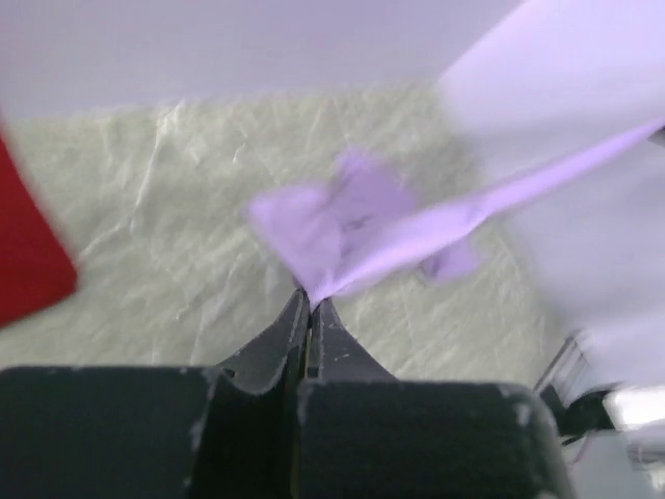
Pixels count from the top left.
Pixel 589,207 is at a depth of 86.6cm.
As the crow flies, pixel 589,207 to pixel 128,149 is 88.8cm.
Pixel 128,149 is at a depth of 51.7cm.
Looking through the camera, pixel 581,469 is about 81.6cm away.
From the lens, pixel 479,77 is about 94.0cm away.
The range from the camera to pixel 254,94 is 65.8cm.
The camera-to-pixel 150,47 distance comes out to 46.0cm.
